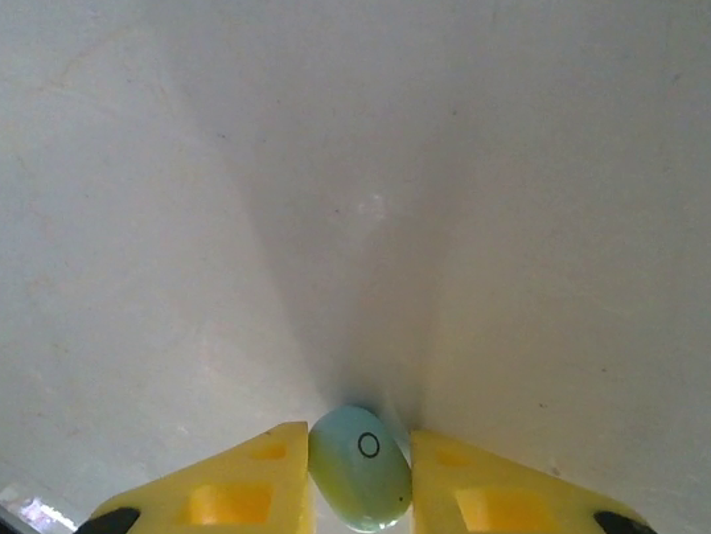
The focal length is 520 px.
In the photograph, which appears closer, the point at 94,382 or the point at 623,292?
the point at 623,292

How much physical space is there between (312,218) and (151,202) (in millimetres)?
33

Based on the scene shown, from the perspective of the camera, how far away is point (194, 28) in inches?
2.80

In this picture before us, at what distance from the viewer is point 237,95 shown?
0.073 m

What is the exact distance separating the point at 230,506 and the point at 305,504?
0.011 m

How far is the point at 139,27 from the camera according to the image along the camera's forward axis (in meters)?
0.075

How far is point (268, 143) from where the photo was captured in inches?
2.95

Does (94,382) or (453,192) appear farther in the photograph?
(94,382)

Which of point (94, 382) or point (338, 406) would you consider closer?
point (338, 406)

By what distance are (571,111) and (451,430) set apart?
55 millimetres

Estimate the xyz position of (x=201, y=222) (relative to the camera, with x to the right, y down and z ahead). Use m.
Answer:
(-0.026, -0.008, 0.089)

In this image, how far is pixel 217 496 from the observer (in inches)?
2.79

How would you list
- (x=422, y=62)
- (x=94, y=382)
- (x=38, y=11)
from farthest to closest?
1. (x=94, y=382)
2. (x=38, y=11)
3. (x=422, y=62)

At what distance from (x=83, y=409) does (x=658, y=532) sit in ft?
0.468

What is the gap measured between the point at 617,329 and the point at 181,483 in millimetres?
61

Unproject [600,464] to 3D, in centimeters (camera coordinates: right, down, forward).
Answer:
(3.6, 2.9, 7.6)

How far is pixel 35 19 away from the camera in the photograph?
8.4 centimetres

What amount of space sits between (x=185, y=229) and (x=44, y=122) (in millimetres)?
34

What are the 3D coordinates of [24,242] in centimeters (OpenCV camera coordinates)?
(-7.6, -0.6, 11.8)

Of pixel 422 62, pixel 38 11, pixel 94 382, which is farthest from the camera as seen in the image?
pixel 94 382

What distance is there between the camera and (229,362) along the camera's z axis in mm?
105

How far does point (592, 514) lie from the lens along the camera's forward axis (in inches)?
2.44

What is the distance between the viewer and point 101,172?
3.71 inches
